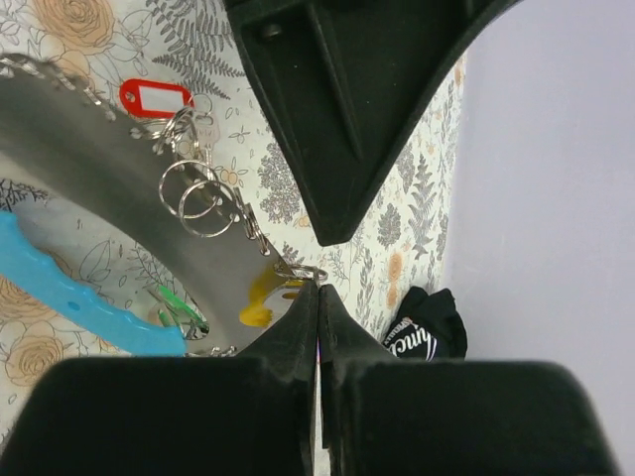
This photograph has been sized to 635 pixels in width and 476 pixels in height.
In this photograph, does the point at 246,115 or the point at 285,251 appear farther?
the point at 285,251

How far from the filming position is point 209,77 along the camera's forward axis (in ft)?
0.89

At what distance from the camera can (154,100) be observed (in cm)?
23.8

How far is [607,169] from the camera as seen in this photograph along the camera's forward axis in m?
0.55

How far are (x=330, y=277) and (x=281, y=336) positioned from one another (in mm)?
319

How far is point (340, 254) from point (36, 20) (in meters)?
0.31

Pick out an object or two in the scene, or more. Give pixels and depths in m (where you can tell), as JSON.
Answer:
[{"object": "yellow tag", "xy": [255, 317]}, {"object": "thin ring", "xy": [304, 270]}, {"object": "red tag", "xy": [156, 96], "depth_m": 0.239}]

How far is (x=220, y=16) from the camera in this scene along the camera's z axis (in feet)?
0.89

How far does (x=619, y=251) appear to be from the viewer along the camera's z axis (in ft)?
1.77

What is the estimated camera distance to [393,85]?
0.369 ft

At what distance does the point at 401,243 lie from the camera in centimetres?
53.2

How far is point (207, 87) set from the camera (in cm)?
26.9

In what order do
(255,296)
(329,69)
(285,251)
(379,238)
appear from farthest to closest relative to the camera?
1. (379,238)
2. (285,251)
3. (255,296)
4. (329,69)

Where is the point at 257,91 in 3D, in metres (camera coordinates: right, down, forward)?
(-0.019, -0.046, 0.119)

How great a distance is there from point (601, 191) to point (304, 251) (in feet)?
1.54

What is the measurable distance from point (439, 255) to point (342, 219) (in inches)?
21.44

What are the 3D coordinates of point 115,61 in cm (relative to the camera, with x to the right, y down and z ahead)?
(-11.8, -10.4, 22.0)

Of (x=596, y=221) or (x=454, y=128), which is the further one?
(x=454, y=128)
